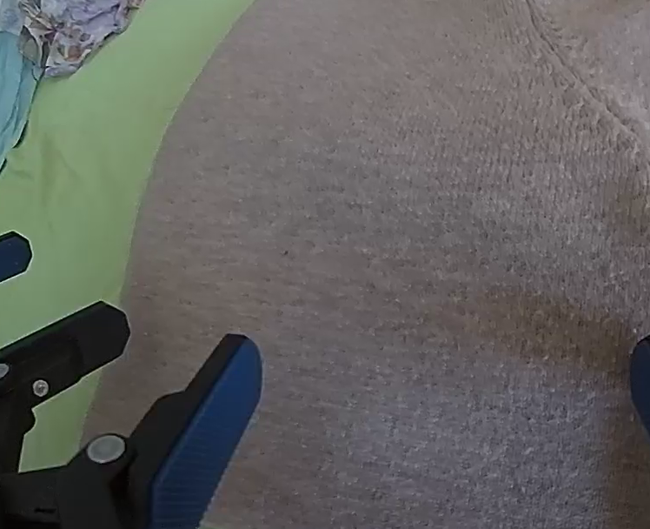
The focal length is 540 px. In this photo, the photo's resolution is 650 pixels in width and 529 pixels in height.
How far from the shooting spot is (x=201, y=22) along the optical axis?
1.367ft

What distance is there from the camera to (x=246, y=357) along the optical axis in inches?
4.55

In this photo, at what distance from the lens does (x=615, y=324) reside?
0.12m

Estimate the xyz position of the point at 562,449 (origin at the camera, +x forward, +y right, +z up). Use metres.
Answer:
(0.123, 0.058, -0.050)

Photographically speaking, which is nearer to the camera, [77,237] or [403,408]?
[403,408]

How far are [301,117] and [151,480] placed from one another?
0.15 meters

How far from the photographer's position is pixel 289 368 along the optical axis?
16.7 cm

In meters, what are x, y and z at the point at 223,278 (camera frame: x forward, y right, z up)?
(0.190, -0.036, -0.006)

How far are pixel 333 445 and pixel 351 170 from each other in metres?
0.09

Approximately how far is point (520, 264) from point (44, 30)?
593 millimetres

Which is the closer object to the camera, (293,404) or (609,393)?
(609,393)

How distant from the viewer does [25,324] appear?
0.35 metres

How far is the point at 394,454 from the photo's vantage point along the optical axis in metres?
0.14

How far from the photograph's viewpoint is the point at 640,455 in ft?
0.36

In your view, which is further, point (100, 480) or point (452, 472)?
point (452, 472)

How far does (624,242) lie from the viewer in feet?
0.40

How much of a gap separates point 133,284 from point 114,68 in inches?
12.99

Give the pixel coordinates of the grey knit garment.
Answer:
[433, 250]
